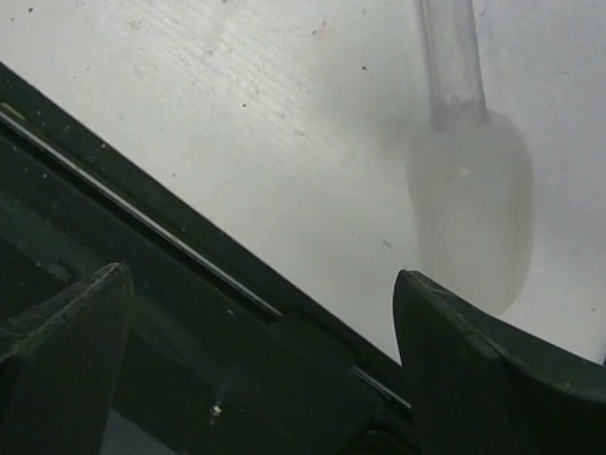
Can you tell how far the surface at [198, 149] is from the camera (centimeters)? 30.9 centimeters
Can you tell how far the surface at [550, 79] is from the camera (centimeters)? 26.9 centimeters
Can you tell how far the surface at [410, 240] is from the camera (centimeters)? 31.2 centimeters
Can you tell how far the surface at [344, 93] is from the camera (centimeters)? 28.6 centimeters
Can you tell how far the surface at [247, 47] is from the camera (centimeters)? 28.3 centimeters
